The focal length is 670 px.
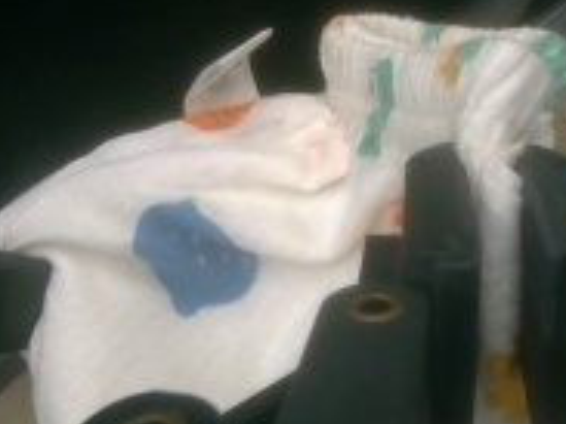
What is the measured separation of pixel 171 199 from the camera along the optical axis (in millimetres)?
164

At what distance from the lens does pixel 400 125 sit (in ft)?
0.40

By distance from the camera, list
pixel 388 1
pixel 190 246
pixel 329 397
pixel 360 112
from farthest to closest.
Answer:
pixel 388 1 > pixel 190 246 > pixel 360 112 > pixel 329 397

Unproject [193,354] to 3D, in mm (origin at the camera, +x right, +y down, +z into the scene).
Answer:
(-17, 28, 144)

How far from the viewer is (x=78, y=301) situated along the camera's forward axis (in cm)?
15.8

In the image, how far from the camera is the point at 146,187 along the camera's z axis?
168mm

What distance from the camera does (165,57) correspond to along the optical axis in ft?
3.57

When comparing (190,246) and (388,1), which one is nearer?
(190,246)

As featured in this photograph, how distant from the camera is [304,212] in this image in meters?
0.15

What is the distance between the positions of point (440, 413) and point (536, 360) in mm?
13

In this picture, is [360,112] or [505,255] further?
[360,112]

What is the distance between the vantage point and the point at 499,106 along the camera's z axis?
0.10 m

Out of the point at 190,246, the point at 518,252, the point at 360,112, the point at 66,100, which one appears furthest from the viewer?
the point at 66,100

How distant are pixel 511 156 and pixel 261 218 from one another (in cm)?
7.0

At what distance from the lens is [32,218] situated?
165 millimetres

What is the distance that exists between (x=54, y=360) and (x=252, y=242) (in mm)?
46

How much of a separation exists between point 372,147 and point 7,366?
0.682 ft

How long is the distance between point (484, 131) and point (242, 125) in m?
0.09

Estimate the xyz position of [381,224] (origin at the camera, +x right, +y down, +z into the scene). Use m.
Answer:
(0.019, 0.002, 0.130)

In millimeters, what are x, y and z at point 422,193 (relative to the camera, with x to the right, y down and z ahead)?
(19, -2, 92)

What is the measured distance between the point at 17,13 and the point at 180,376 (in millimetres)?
920

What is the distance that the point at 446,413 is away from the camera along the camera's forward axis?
0.08 meters
